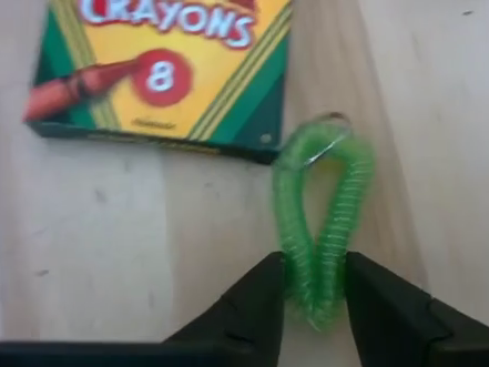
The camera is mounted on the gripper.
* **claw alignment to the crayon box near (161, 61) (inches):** left by 1.7, up by 2.3
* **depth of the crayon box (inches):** 3.9
